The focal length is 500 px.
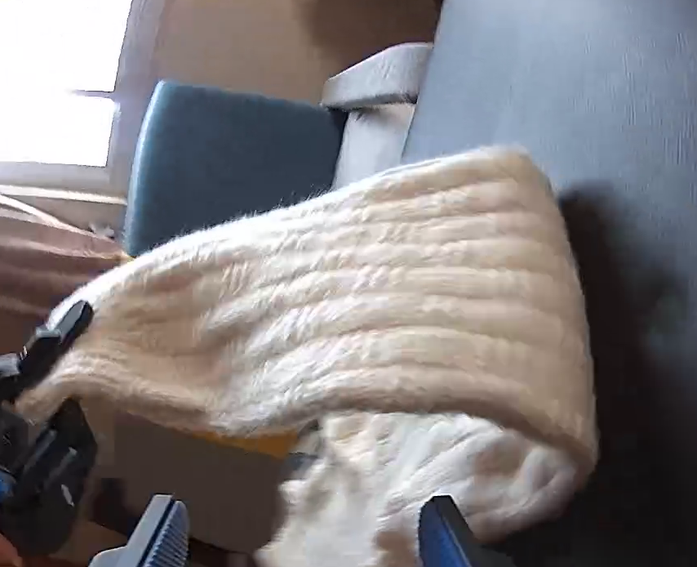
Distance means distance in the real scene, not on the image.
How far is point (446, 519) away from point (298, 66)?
1193mm

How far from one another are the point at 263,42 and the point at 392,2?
32.7 cm

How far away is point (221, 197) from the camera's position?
36.87 inches

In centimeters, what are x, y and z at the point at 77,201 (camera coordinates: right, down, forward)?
(-63.5, -21.7, 106.3)

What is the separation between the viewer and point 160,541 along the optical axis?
8.2 cm

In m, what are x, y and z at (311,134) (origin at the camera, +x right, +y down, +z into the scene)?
(-0.064, -0.277, 0.899)

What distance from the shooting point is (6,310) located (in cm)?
113.4

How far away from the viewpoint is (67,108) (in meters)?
1.14

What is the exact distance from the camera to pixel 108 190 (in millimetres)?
1157

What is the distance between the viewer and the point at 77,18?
105.9 cm

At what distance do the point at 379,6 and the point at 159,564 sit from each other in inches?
49.51

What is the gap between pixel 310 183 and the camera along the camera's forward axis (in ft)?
3.03

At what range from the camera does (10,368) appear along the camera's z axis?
0.579 ft

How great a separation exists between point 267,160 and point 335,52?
1.351 ft

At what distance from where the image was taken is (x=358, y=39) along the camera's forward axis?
3.678 feet

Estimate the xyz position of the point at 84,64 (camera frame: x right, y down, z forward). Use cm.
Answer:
(-66.8, -60.9, 110.7)

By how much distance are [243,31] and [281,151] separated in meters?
0.43
